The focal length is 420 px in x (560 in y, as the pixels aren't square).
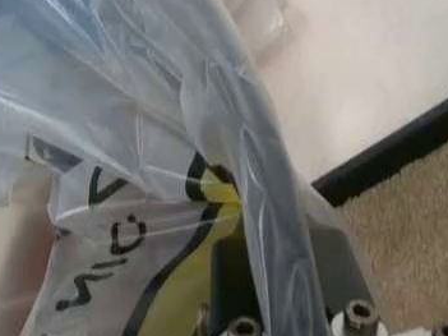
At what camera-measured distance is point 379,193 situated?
1.728 ft

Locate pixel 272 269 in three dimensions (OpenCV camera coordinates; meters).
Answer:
(0.011, 0.017, 0.090)

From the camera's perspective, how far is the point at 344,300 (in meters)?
0.098

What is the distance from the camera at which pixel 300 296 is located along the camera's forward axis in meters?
0.087

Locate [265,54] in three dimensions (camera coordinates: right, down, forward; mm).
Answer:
(41, -83, 419)

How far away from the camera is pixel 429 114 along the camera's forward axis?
0.485 meters

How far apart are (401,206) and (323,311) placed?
460 mm

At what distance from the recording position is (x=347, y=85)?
0.453 metres

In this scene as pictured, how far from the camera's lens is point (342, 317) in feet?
0.300

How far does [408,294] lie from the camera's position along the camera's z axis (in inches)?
17.97

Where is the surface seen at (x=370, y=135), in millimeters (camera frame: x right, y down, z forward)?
(174, -28, 496)

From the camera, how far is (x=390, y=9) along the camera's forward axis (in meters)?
0.411

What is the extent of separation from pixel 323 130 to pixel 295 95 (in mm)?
56

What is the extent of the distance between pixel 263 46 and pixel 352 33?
0.303ft

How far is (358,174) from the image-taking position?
1.708 feet
